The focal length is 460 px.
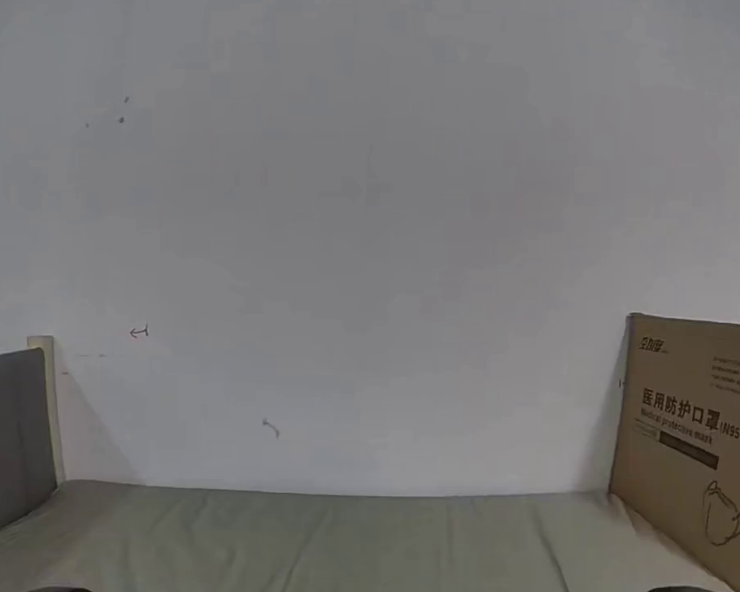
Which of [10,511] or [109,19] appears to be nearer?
[10,511]

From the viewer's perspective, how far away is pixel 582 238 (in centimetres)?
111.8

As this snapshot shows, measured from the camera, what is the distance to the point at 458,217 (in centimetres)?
109.6

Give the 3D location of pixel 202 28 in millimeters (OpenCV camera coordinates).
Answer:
(-427, -720, 1058)

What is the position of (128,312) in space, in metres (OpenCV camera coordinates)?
(-0.588, 0.024, 1.038)

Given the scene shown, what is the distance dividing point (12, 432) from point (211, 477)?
1.646 feet

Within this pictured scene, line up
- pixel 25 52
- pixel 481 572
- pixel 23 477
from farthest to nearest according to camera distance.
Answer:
pixel 25 52, pixel 23 477, pixel 481 572

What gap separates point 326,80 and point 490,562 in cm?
112.8

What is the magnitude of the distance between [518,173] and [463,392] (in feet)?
1.845

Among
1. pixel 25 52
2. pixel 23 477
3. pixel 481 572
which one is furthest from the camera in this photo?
pixel 25 52

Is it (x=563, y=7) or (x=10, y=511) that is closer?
(x=10, y=511)

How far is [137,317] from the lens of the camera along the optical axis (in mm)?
1040

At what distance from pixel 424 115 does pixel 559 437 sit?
2.911 feet

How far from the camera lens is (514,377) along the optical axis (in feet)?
3.620

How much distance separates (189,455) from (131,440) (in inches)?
6.34

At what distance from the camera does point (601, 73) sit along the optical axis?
1119 millimetres

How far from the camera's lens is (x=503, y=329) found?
1.103m

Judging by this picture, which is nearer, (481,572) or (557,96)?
(481,572)

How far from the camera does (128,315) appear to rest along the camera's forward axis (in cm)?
103.8

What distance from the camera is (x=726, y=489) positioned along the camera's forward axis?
67.9cm

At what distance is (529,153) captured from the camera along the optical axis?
1.108 metres

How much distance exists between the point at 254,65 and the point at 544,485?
1316mm

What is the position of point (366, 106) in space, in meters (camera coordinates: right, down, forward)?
(-0.008, -0.466, 1.083)
